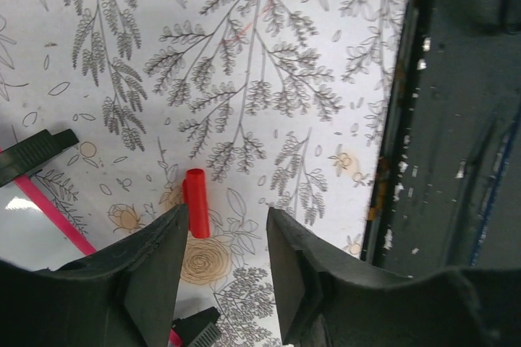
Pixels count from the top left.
How far must the end effector move forward until its tips are level with the red marker near (195, 186)? Answer: ~2.9 centimeters
Determine the left-right offset of the red marker near (195, 186) from the fingertips. Answer: 1.7 centimeters to the left
